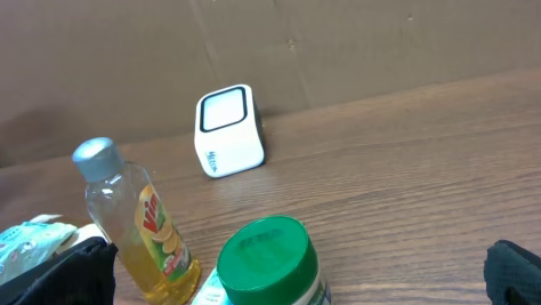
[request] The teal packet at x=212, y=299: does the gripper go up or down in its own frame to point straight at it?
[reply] Down
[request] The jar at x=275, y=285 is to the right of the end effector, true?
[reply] No
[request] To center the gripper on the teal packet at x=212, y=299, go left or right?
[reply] Left
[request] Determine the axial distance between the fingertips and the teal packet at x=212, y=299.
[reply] 11.8 cm
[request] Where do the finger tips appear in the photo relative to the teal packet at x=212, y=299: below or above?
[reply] Above
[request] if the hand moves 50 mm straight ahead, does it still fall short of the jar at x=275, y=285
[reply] Yes
